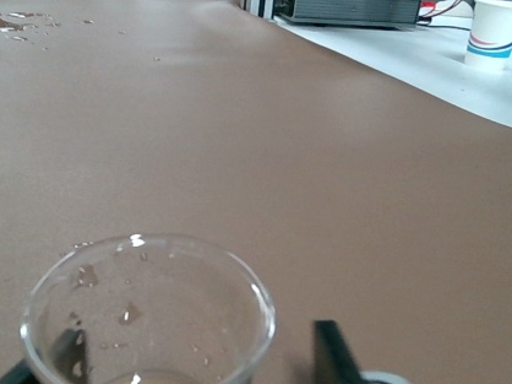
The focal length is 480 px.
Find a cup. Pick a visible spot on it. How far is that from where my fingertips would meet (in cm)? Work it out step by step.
Where the fingertips would meet: pixel (198, 333), depth ≈ 16.4 cm
Cup: pixel (146, 330), depth ≈ 16.5 cm
Forward = object depth − fingertip depth = 16.5 − 16.4 = 0.1 cm
Right of the fingertips ≈ -1.8 cm
Down from the fingertips ≈ 0.0 cm
Straight-line distance = √(forward² + right² + down²) = √(0.1² + (-1.8)² + 0.0²) = 1.8 cm
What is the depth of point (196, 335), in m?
0.165
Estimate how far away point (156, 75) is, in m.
0.449
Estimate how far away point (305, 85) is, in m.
0.459
